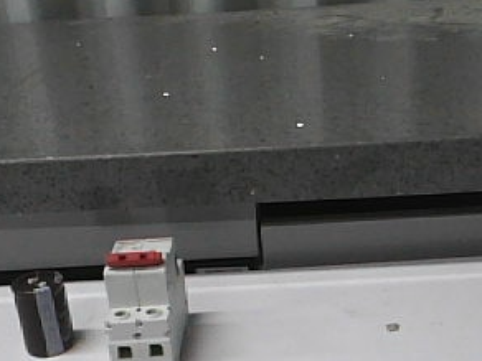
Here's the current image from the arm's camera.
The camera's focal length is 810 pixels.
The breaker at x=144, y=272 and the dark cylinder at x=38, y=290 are 7.1 cm apart.
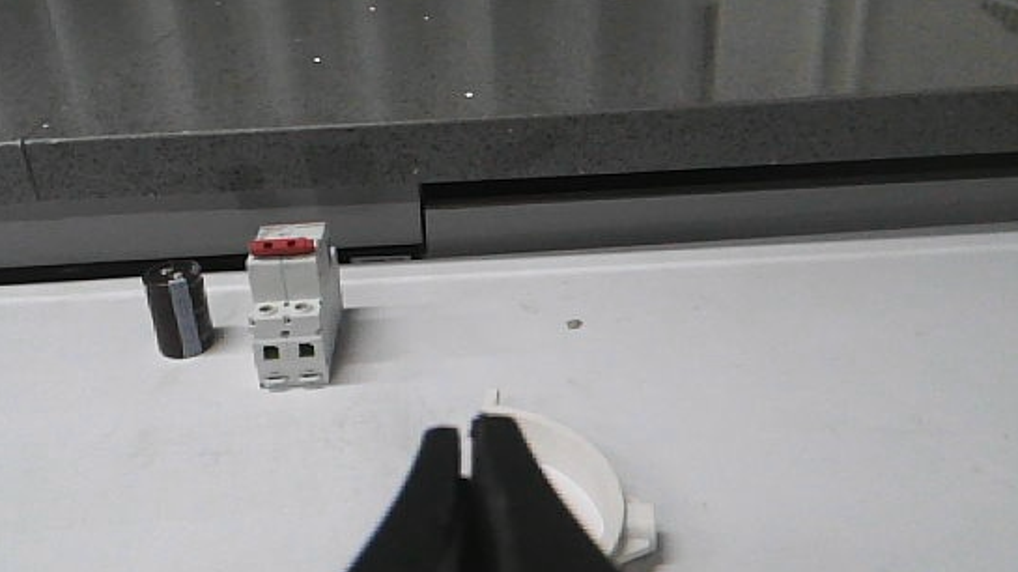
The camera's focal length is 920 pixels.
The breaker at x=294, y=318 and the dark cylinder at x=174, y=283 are 7.3 cm apart.
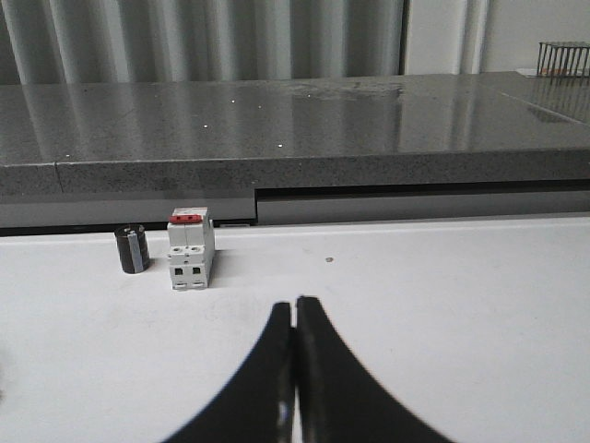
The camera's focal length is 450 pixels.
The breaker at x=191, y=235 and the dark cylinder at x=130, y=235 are 6.9 cm apart.
